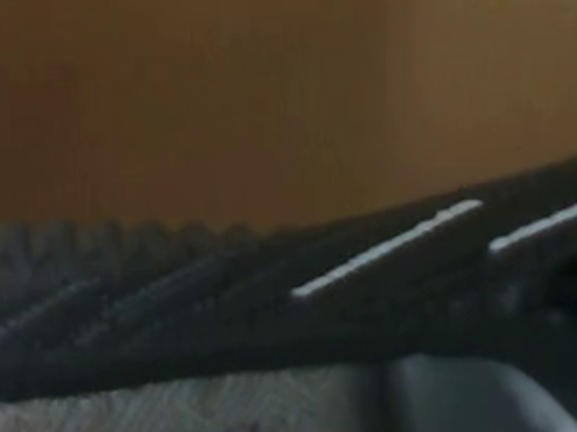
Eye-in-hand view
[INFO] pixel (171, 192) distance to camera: 40 centimetres.
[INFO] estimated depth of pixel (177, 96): 41 centimetres.
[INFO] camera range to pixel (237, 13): 41 centimetres.
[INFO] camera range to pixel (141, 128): 41 centimetres.
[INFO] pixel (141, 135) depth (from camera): 41 centimetres.
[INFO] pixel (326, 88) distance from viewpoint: 40 centimetres.
